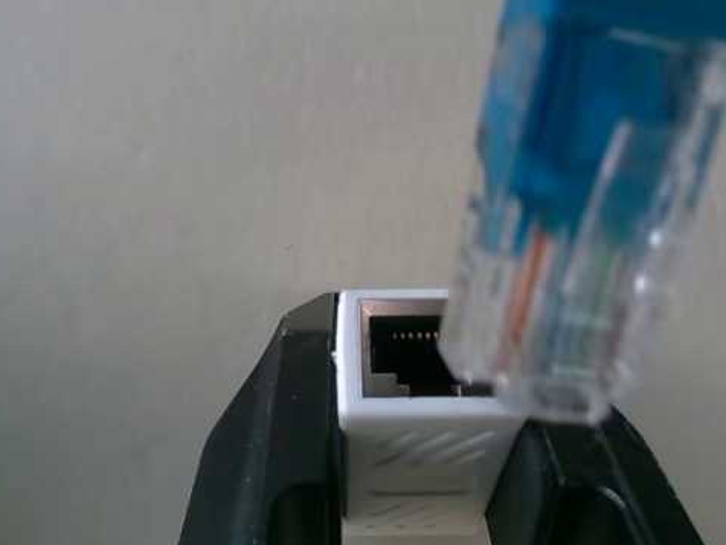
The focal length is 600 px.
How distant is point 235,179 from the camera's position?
4.38 inches

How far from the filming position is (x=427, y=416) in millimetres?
67

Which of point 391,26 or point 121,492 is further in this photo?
point 391,26

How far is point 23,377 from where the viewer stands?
9.5 cm

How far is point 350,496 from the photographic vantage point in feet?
0.251

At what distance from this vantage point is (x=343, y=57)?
126 mm

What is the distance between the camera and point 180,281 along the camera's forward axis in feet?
0.338

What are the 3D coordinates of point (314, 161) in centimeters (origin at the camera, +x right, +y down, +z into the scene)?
(-0.9, -2.1, 11.5)

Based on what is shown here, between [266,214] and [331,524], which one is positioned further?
[266,214]

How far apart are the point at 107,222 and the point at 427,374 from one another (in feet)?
0.208

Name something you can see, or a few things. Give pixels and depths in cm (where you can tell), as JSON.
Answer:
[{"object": "coupler", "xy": [407, 405], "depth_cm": 6.8}, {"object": "clear plug", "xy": [580, 281]}]

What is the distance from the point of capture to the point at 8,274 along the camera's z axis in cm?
10.0

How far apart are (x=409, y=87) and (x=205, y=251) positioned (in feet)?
0.178

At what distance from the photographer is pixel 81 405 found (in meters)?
0.094

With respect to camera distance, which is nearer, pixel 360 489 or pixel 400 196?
pixel 360 489

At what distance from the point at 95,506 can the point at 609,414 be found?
0.074m

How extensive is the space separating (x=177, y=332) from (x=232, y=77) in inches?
2.08

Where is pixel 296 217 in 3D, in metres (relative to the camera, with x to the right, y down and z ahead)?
(-0.012, -0.010, 0.110)
